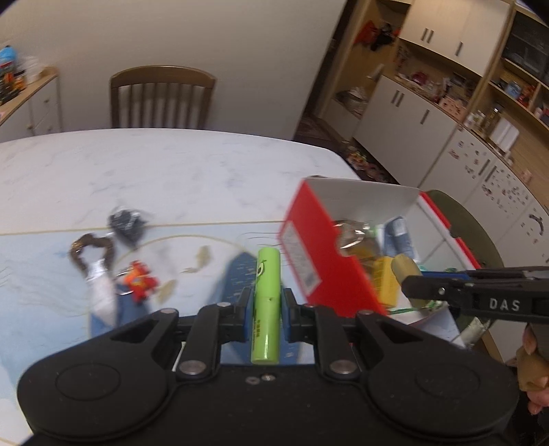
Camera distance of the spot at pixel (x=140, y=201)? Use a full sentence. In this image, the depth of the spot at pixel (x=140, y=201) is roughly 35.6 centimetres.
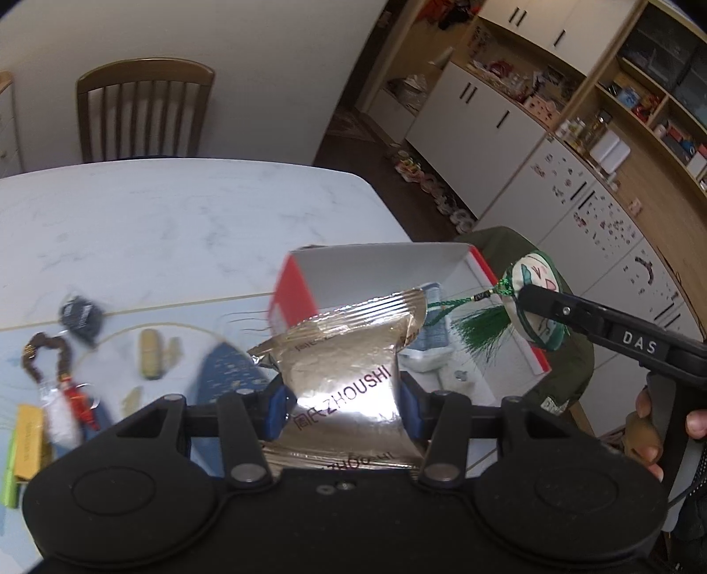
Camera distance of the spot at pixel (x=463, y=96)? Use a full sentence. In this image, the depth of the spot at pixel (x=463, y=96) is roughly 190.4 centimetres.
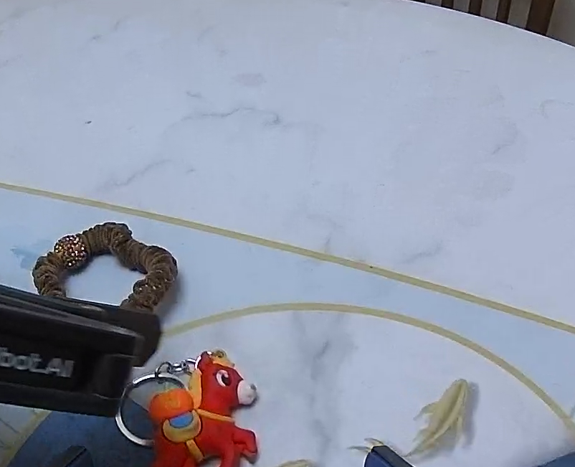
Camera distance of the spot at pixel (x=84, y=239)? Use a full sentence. In this image, the depth of the spot at pixel (x=84, y=239) is roughly 23.1 centimetres.
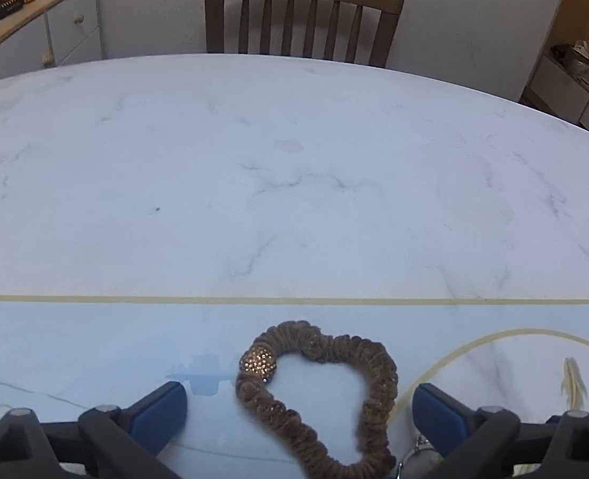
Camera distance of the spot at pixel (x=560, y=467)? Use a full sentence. In this image, the depth of the spot at pixel (x=560, y=467) is roughly 5.4 centimetres.
